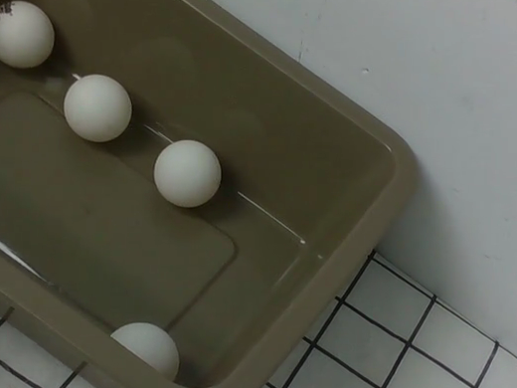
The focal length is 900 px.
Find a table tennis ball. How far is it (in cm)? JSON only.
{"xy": [189, 170], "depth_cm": 52.7}
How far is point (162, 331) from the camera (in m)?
0.464
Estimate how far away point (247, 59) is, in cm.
51.7
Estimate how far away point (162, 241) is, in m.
0.534
